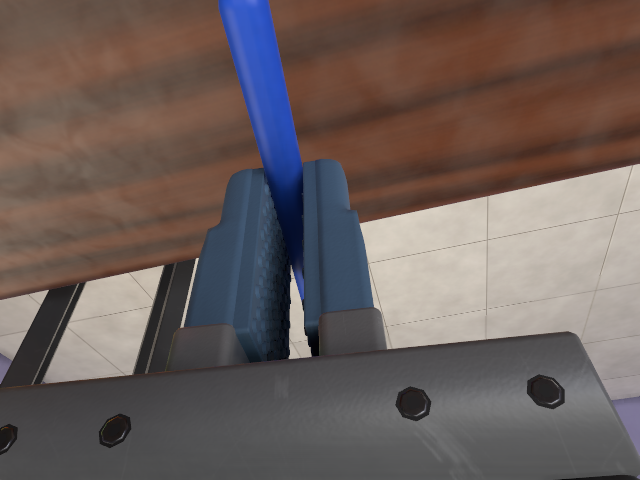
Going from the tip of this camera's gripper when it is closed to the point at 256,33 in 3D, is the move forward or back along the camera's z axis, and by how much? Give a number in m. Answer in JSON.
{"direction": "back", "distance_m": 0.044}

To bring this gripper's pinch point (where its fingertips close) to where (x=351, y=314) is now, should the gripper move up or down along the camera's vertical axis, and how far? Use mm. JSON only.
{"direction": "down", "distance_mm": 21}

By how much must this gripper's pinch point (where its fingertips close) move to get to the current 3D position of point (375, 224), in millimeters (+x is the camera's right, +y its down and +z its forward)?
(190, -44, 1314)

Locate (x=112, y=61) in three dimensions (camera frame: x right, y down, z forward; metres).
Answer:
(-0.134, -0.115, 0.283)

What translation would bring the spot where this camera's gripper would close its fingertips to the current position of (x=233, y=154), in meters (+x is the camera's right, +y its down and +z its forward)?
(-0.059, -0.058, 0.205)

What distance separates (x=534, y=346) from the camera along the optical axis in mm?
64

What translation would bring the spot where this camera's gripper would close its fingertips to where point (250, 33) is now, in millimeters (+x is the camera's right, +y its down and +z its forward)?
(-7, -34, -44)

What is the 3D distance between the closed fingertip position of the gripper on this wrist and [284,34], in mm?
189

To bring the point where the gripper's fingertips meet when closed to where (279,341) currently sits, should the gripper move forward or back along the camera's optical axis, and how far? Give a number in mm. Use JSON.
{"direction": "back", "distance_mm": 26}

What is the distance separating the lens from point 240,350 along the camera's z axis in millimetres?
84

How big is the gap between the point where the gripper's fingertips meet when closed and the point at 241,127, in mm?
209

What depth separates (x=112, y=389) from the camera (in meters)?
0.069

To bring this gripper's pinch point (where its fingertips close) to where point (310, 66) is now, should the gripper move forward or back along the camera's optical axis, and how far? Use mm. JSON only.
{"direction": "forward", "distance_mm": 159}

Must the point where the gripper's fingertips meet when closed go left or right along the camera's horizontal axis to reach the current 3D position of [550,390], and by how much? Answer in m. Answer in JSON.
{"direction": "right", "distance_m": 0.038}

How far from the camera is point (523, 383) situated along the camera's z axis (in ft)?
0.198

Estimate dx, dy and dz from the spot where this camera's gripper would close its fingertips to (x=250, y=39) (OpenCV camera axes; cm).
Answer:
(-0.7, -3.3, -4.3)

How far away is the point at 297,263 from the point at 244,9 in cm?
7.4

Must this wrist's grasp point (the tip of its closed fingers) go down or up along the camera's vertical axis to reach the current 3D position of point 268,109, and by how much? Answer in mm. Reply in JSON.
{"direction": "up", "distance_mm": 22}
